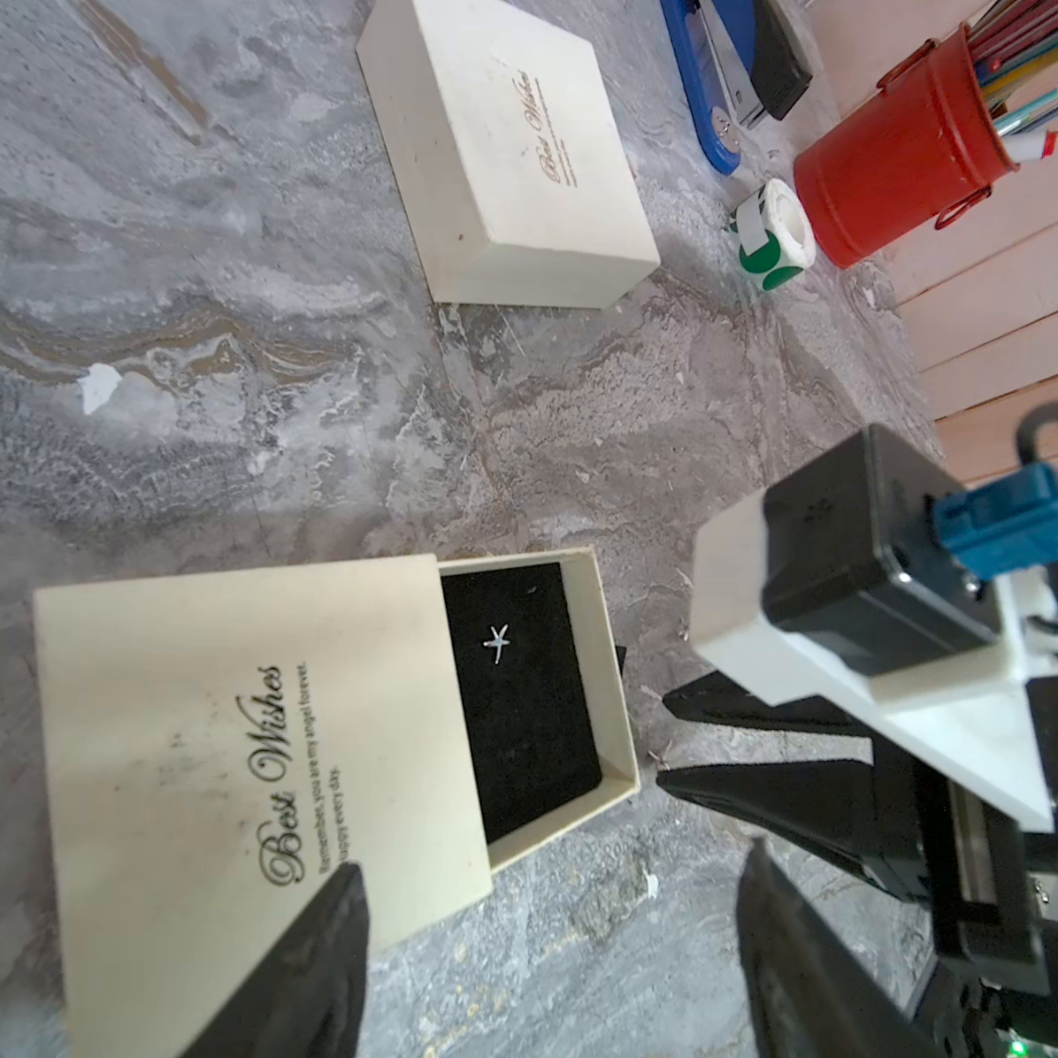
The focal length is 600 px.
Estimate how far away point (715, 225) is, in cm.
35.2
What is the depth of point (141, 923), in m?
0.100
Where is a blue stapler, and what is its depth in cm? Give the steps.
Pixel: (737, 46)
Edges: (685, 90), (803, 57)
Size in pixels = sqrt((803 - 685)**2 + (90 - 57)**2) = 123 px
Real size ~ 6.7 cm
Depth = focal length * real size / size in pixels = 600 * 6.7 / 123 = 32.7 cm
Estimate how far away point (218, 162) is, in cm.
17.3
